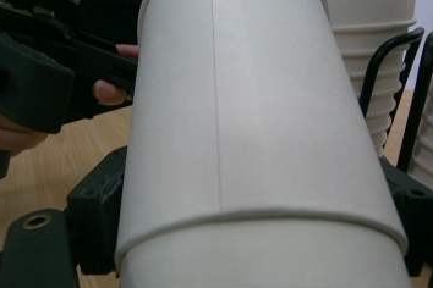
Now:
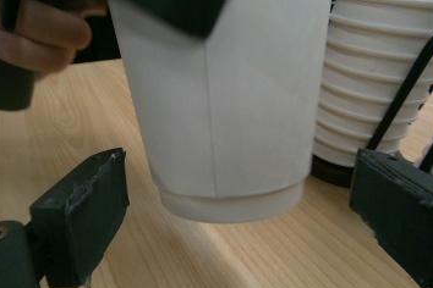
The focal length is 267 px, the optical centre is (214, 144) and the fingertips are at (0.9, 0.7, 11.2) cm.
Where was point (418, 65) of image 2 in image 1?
[368, 80]
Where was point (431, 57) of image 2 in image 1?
[377, 72]
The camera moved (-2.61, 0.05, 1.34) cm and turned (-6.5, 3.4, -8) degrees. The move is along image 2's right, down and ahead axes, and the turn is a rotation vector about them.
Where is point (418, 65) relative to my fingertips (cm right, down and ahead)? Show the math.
Match in image 1: (368, 80)
Lens distortion: small
Without the rotation = (368, 80) rotated by (6.5, -3.4, 8) degrees = (361, 71)
Shift in x = 361 - 418 = -57 px
Pixels from centre = 361 - 214 = 147 px
Depth = (focal length * move right - pixels from centre * move ahead) / shift = (267 * (-2.61) - 147 * 1.34) / (-57) = (-696.87 - 196.98) / (-57) = -893.85 / (-57) = 15.7 cm
Right of the camera ~ 12.2 cm
Down from the camera ~ -4.8 cm
Offset = (right, down, depth) - fingertips = (12.2, -4.8, 15.7) - (0.9, 0.7, 11.2) = (11.3, -5.5, 4.5) cm
Is that point where the fingertips would close? no
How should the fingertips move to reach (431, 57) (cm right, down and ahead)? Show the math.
Match in image 1: (377, 72)
Lens distortion: small
Without the rotation = (377, 72) rotated by (6.5, -3.4, 8) degrees = (371, 64)
Shift in x = 371 - 431 = -60 px
Pixels from centre = 371 - 214 = 157 px
Depth = (focal length * move right - pixels from centre * move ahead) / shift = (267 * (-2.61) - 157 * 1.34) / (-60) = (-696.87 - 210.38) / (-60) = -907.25 / (-60) = 15.1 cm
Right of the camera ~ 12.4 cm
Down from the camera ~ -5.0 cm
Offset = (right, down, depth) - fingertips = (12.4, -5.0, 15.1) - (0.9, 0.7, 11.2) = (11.5, -5.7, 3.9) cm
Is that point where the fingertips would close? no
